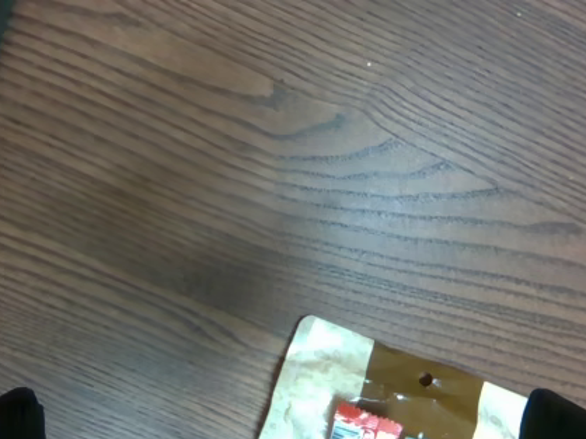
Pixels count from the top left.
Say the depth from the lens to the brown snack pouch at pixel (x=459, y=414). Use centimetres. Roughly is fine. 26 centimetres
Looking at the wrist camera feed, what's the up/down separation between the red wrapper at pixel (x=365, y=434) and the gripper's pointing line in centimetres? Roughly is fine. down 11 centimetres
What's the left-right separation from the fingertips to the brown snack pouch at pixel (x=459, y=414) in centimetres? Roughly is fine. right 10 centimetres
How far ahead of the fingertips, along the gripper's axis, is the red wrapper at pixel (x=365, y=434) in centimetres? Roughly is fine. 10 centimetres
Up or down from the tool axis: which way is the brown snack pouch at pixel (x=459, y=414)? down
